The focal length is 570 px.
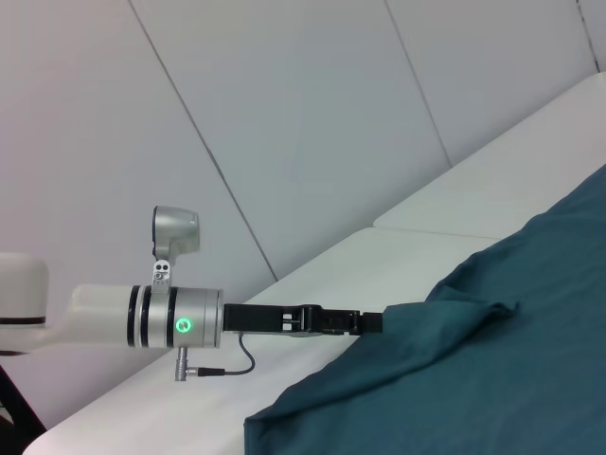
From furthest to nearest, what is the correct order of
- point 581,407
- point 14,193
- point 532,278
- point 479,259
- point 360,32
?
1. point 360,32
2. point 14,193
3. point 479,259
4. point 532,278
5. point 581,407

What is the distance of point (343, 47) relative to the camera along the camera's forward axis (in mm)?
949

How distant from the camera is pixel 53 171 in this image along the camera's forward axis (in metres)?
0.791

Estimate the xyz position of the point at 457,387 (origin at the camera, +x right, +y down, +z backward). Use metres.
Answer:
(0.119, 0.124, -0.458)

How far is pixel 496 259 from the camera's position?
2.053 ft

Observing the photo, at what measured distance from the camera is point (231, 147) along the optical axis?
897mm

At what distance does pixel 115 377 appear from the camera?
2.801ft

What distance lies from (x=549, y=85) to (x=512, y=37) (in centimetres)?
12.7

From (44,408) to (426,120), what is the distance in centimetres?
76.6

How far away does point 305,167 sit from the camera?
37.35 inches

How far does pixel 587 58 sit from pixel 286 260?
28.78 inches

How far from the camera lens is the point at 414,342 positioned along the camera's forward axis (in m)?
0.541

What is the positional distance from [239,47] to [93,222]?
339mm

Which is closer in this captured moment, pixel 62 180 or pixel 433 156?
pixel 62 180

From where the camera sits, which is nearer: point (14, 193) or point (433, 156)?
point (14, 193)

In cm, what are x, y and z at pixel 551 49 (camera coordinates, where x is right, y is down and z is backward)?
(46.8, -34.8, -111.5)

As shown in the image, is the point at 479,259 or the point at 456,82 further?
the point at 456,82

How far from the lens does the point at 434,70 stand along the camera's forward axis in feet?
3.359

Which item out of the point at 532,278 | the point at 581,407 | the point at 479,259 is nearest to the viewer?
the point at 581,407

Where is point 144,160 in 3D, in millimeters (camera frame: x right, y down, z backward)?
(-240, -102, -843)

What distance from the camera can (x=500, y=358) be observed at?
467mm

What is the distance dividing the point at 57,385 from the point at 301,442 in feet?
1.612

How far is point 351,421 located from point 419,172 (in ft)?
2.098
